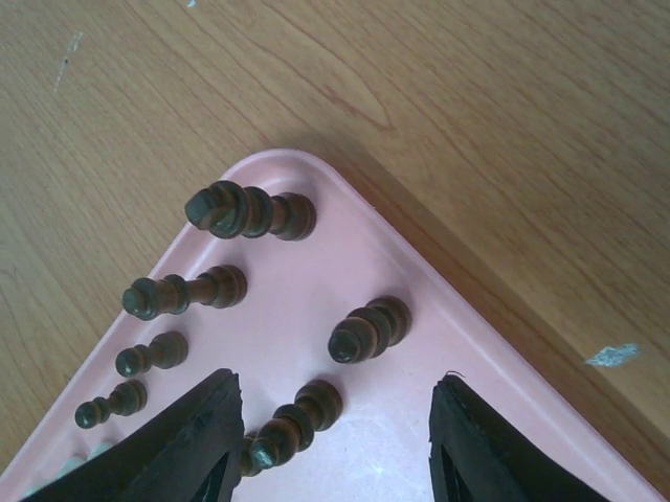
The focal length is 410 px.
How far apart sideways are the gripper tips and the pawn @ (375, 326), and in what direction, in centimeters? No need to be exact. right by 1
In this wrist-cam shot, is the pink tray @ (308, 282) right of the fingers? Reply YES or NO. NO
camera to the pink tray distance pls
Answer in centimeters. No need to be exact. Number only. 15
Measured only along the gripper's pointing direction, how far away from the fingertips is the pawn @ (375, 326), in centimeters? No need to be exact. Number only. 2
